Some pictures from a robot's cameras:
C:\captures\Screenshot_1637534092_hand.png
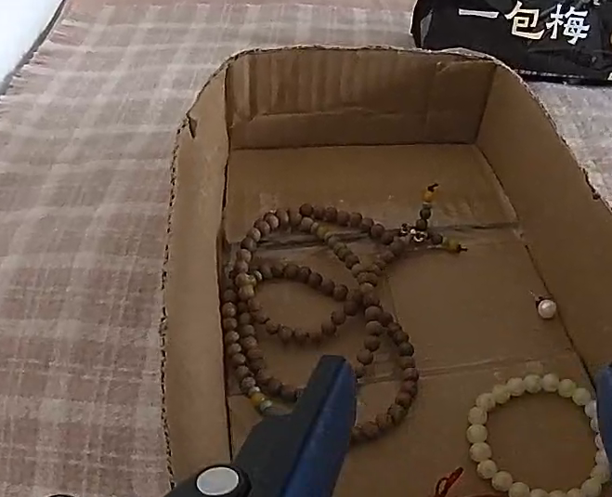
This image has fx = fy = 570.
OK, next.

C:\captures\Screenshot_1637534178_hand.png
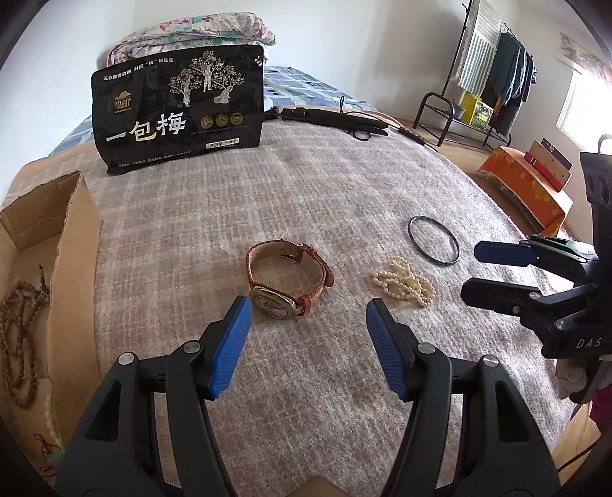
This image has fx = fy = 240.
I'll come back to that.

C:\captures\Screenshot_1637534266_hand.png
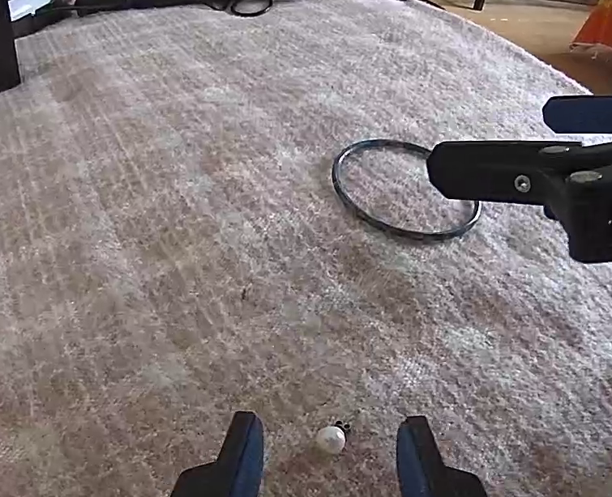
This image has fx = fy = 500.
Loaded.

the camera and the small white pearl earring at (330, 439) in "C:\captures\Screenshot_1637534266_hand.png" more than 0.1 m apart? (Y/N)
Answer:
Y
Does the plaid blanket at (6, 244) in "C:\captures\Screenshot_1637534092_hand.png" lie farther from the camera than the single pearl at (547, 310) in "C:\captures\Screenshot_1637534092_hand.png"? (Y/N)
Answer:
Y
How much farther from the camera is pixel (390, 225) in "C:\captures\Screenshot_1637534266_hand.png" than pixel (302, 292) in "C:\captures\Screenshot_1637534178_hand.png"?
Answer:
0.036 m
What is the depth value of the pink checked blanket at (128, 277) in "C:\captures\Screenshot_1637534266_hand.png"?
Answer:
0.176 m
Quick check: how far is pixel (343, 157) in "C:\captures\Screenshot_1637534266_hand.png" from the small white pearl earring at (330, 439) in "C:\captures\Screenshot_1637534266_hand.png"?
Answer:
0.140 m
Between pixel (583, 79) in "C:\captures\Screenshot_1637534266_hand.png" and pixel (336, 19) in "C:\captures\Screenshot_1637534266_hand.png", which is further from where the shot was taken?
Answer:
pixel (583, 79) in "C:\captures\Screenshot_1637534266_hand.png"
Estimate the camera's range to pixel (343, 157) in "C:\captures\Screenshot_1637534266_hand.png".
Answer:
0.236 m
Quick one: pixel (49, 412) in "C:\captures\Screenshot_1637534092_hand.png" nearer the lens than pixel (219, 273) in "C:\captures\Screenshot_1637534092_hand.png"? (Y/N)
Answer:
Y
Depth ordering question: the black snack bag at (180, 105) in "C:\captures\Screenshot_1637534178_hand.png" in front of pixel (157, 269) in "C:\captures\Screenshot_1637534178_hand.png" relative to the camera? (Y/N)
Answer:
N
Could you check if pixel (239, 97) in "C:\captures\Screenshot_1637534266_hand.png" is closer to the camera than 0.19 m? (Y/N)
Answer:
N
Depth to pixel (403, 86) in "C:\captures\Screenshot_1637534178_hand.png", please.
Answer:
1.584 m
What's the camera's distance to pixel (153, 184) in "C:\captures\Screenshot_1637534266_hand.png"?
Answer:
0.214 m
